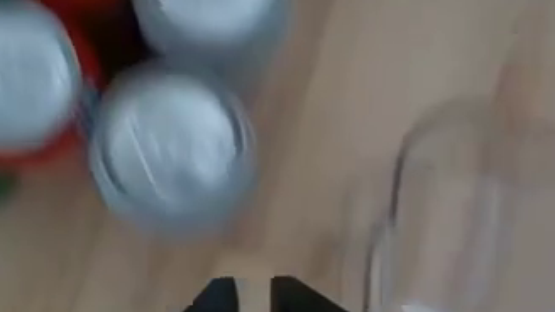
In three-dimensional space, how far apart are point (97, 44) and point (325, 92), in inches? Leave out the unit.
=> 5.9
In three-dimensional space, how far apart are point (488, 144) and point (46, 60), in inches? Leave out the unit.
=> 10.2
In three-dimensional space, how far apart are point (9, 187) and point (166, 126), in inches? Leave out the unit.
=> 6.1
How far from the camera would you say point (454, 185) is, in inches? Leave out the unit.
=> 13.4
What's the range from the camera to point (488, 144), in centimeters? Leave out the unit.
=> 34.5
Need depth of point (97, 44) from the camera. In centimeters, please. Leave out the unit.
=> 22.5
